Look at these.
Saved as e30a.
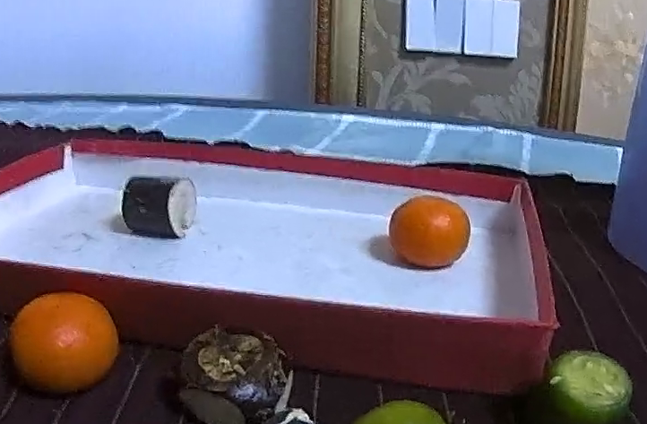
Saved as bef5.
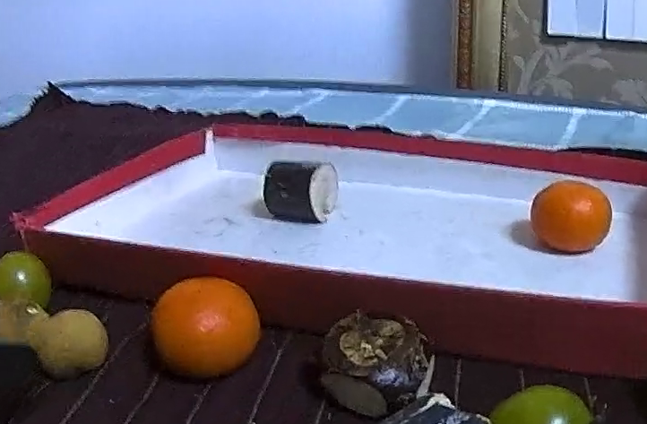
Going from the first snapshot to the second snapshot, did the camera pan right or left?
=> left
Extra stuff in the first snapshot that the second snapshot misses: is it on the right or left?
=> right
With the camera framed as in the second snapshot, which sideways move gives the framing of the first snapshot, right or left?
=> right
